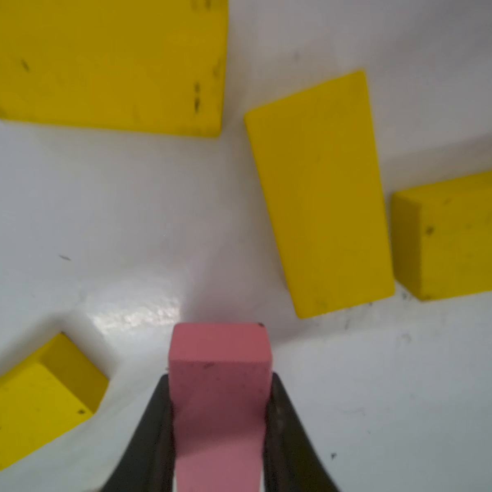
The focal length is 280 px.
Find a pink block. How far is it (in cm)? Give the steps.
Position in the image: (218, 356)
Edge pixels: (173, 407), (265, 407)
Size in pixels = 265 - 173 = 92 px
Real size ≈ 2.6 cm
Depth = focal length · real size / size in pixels = 280 · 2.6 / 92 = 7.9 cm
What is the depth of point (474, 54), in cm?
7.5
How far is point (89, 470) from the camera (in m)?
0.139
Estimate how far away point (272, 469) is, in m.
0.072
